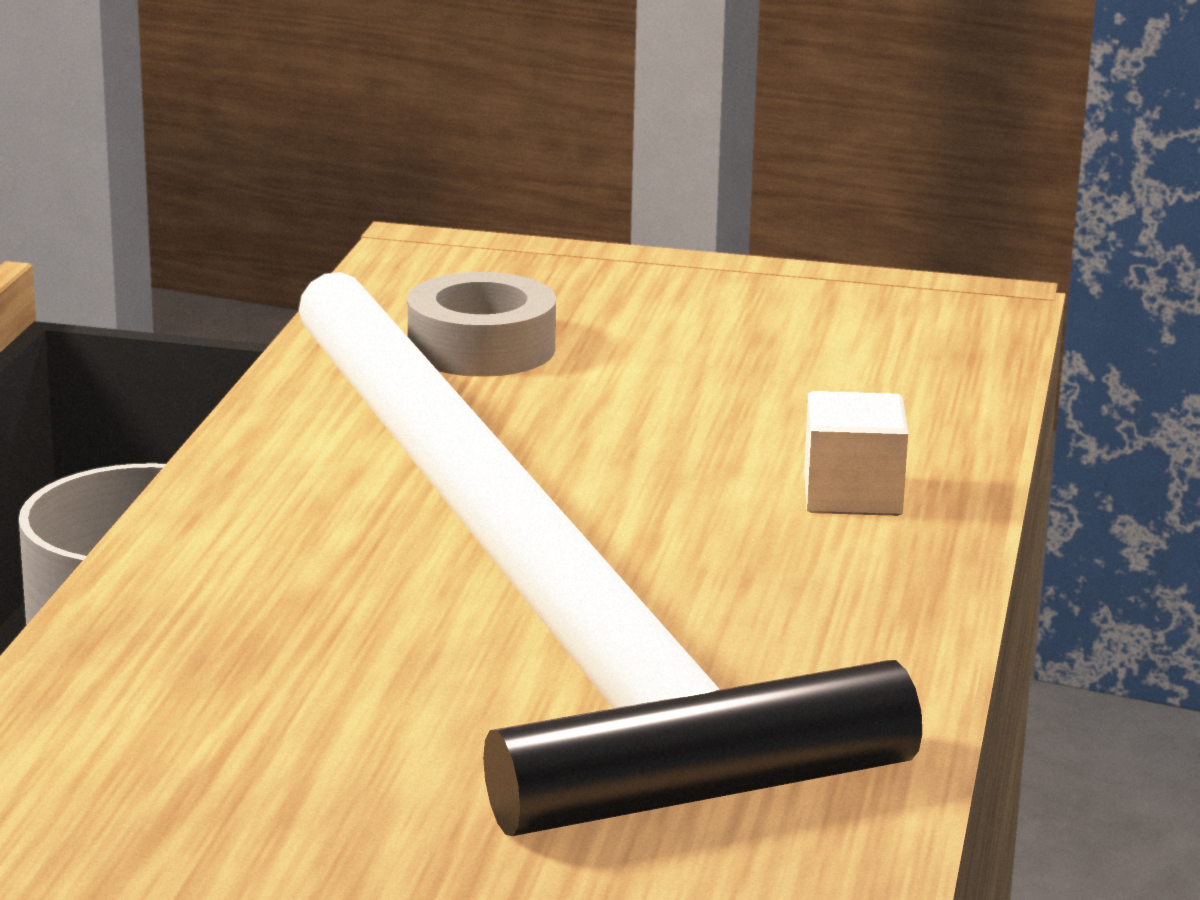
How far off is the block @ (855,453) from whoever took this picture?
approximately 87.9 cm
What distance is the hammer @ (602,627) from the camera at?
approximately 76.7 cm
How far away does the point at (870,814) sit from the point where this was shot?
approximately 72.6 cm
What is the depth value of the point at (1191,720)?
approximately 338.8 cm
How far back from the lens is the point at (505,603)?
approximately 82.9 cm
